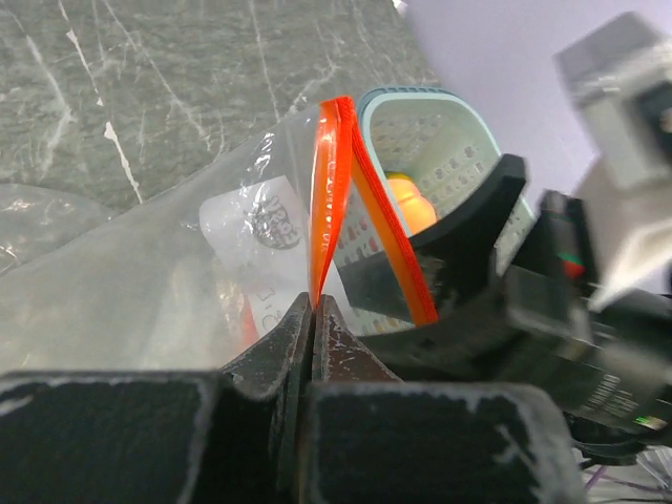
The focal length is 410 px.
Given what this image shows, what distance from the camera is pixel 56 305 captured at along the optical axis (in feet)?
1.078

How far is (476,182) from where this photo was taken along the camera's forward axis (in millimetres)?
464

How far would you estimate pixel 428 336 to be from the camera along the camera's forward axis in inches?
5.91

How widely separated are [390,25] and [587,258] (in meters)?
0.774

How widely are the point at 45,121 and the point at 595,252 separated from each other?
0.451 m

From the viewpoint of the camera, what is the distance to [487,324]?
0.130 meters

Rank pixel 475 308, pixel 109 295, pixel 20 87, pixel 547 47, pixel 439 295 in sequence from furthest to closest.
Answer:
pixel 547 47
pixel 20 87
pixel 109 295
pixel 439 295
pixel 475 308

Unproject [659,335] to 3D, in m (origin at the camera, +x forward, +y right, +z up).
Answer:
(0.142, 0.113, -0.028)

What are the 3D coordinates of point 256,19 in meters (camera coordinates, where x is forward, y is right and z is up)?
(0.587, -0.113, 0.339)

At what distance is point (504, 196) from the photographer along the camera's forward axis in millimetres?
167

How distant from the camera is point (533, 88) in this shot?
706mm

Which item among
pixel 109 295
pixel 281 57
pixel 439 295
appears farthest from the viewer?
pixel 281 57

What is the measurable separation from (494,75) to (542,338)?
0.763 m

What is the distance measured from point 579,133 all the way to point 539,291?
2.236 feet

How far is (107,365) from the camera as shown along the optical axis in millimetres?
331

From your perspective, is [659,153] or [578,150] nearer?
[659,153]

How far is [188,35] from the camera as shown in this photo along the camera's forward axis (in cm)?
51.0

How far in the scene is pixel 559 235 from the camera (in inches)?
5.40

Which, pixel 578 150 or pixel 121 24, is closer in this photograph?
pixel 121 24

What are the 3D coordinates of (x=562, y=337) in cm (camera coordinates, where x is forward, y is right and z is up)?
(11.8, 6.6, -2.4)

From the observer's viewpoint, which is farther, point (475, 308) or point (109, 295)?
point (109, 295)

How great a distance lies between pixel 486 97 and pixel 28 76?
2.325 ft

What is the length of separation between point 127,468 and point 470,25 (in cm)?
90.0
